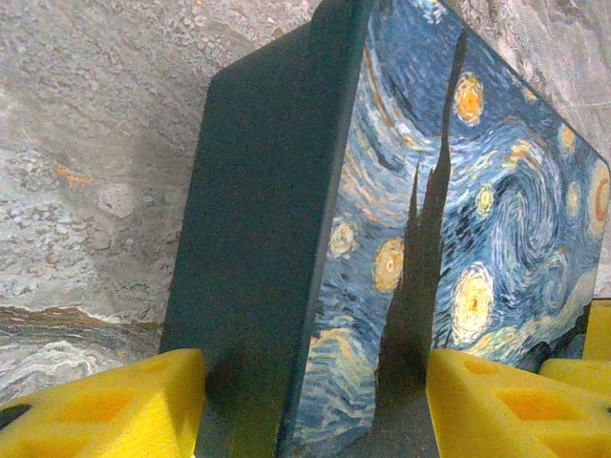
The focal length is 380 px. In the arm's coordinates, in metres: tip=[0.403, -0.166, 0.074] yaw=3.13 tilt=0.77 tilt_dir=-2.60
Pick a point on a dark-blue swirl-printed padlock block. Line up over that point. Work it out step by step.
Dark-blue swirl-printed padlock block: pixel (458, 239)
Going straight down, the gripper lands at: (315, 370)
Offset right in the picture ≈ 0.032 m
Offset up in the picture ≈ 0.032 m
Picture right, in the arm's axes = (cos(yaw), sin(yaw)) = (cos(3.13), sin(3.13)) = (-1.000, 0.012)
Picture up, in the arm's axes = (-sin(yaw), cos(yaw)) = (-0.012, -1.000)
Move = offset right * picture right + offset up * picture up = 0.032 * (-1.000, 0.012) + 0.032 * (-0.012, -1.000) = (-0.032, -0.032) m
Target = tip + move = (0.403, -0.166) + (-0.032, -0.032) = (0.371, -0.198) m
Length of the move = sqrt((-0.032)^2 + (-0.032)^2) = 0.045 m
Lined up already (within 0.02 m)? 0.045 >= 0.02, so no
